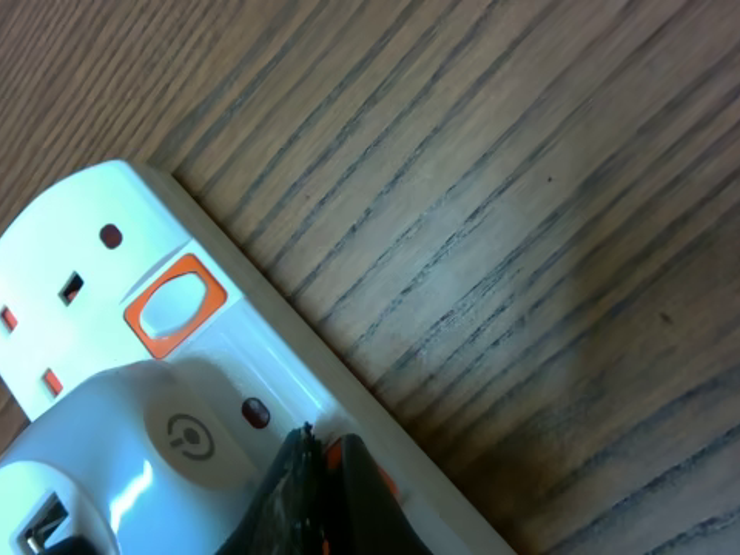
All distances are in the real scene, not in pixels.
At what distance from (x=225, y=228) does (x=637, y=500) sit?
0.368 ft

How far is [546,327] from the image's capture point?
10.8 centimetres

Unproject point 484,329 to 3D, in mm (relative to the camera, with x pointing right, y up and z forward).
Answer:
(25, -11, 112)

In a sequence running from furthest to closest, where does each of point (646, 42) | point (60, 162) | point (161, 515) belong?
point (60, 162) → point (646, 42) → point (161, 515)

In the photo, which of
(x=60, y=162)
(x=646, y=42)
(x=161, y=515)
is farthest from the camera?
(x=60, y=162)

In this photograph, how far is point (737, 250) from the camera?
0.323ft

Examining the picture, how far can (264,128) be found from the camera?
5.02 inches

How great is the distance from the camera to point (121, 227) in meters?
0.113

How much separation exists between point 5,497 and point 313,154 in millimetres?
93

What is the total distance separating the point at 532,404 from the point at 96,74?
0.493 feet

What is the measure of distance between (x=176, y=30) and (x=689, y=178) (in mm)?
131

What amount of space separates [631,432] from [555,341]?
23 millimetres

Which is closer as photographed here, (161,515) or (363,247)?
(161,515)

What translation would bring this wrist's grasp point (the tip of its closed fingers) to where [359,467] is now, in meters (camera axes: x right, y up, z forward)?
(0.005, 0.005, -0.018)

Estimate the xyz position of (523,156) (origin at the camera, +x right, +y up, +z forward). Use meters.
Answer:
(0.033, 0.026, 0.109)

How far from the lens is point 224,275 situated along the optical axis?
0.360 feet

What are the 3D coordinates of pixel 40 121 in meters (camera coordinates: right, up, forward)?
(-0.104, 0.050, 0.151)

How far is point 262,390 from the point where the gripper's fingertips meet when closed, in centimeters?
2.1

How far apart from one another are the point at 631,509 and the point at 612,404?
0.021 metres

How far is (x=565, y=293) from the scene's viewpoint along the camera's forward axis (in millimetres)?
107

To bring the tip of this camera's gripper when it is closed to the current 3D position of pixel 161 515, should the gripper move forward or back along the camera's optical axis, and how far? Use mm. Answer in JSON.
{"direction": "back", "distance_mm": 23}

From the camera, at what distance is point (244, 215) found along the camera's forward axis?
130 millimetres

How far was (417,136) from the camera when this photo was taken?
0.380 ft

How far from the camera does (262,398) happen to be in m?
0.102

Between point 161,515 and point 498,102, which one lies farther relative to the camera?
point 498,102

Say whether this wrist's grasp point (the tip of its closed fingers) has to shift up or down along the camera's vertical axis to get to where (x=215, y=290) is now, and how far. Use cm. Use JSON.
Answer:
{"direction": "up", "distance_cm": 3.1}
